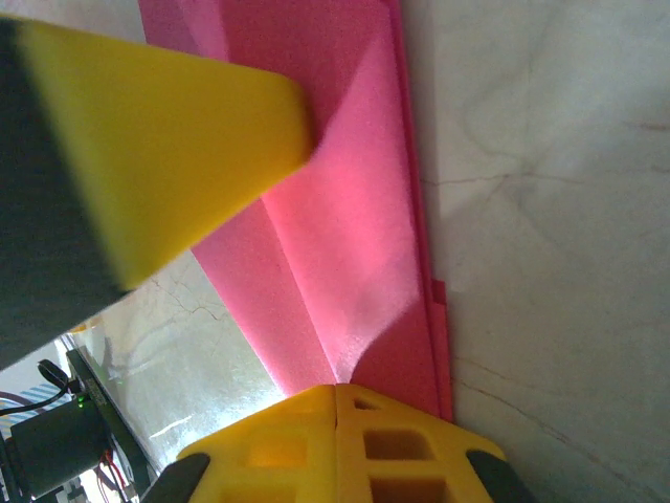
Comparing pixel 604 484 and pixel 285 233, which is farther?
pixel 285 233

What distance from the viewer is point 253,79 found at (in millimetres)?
64

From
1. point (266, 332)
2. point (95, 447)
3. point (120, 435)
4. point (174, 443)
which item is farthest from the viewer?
point (95, 447)

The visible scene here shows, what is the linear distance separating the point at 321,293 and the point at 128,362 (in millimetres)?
220

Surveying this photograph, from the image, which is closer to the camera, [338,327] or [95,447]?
[338,327]

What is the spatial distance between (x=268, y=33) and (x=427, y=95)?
3.4 cm

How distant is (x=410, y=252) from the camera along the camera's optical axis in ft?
0.22

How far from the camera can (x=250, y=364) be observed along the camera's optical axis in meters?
0.13

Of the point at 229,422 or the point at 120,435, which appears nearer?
the point at 229,422

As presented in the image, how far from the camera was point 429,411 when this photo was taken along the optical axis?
7.4cm

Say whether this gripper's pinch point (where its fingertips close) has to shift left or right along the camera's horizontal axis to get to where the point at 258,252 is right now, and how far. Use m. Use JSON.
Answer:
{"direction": "left", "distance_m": 0.019}

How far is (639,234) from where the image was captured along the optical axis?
0.149ft

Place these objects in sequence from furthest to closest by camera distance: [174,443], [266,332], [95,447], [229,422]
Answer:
[95,447]
[174,443]
[229,422]
[266,332]

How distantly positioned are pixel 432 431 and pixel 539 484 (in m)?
0.02

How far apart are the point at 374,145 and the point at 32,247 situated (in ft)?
0.16

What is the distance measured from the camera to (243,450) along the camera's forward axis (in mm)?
66

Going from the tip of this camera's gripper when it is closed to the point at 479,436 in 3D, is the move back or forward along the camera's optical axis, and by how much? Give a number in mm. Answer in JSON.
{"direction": "back", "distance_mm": 25}

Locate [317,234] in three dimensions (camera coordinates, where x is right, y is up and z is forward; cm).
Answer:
(-0.2, 0.4, 8.1)

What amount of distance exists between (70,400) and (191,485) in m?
0.43

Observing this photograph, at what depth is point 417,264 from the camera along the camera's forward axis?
0.216 ft

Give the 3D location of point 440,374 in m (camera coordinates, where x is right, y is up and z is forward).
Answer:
(0.019, -0.021, 0.070)

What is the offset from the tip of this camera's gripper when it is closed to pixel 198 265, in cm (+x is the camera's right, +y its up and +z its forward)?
(-4.6, 3.1, 4.5)

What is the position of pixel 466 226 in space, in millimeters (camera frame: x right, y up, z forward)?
(20, 4, 61)

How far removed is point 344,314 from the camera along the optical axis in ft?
0.27

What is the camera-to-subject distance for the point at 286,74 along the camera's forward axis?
0.07 m

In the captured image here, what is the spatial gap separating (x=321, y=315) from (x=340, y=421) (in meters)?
0.02

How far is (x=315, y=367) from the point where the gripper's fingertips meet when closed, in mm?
10
